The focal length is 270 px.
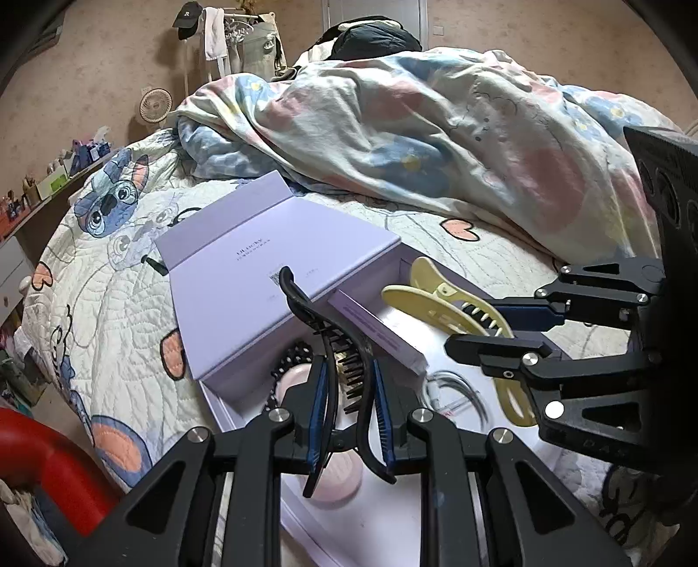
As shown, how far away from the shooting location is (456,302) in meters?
0.13

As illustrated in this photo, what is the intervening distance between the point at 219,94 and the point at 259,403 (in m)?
0.72

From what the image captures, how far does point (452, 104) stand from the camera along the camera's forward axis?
32.7cm

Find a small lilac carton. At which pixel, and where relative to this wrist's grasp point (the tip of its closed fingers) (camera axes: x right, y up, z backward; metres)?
(375, 332), offset (0.021, 0.007, -0.067)

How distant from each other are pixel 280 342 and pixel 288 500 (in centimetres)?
12.7

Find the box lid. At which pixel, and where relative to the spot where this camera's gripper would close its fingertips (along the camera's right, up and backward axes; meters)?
(262, 279), offset (-0.081, 0.049, -0.113)

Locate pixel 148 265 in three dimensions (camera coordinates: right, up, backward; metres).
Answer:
(-0.304, 0.046, -0.325)

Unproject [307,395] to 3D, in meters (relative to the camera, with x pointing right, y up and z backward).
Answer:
(-0.014, -0.036, -0.090)

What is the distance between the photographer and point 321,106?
0.40m

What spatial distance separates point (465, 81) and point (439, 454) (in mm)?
475

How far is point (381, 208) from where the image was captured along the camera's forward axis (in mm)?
404

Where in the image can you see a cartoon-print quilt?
[100,279]

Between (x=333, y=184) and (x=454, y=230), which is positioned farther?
(x=333, y=184)

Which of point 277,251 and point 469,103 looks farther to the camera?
point 469,103

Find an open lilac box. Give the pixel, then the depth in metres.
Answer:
(244,393), 0.212 metres

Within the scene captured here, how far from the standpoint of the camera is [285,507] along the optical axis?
0.426ft

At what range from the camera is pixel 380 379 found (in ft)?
0.34

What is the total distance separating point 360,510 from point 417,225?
0.34m

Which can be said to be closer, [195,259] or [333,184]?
[195,259]

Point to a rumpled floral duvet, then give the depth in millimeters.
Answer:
(436, 140), 349 millimeters

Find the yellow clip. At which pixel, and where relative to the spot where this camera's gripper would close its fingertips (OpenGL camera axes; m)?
(441,301), offset (0.044, 0.032, 0.010)

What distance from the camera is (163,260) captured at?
1.035 ft

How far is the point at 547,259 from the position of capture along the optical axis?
319 mm
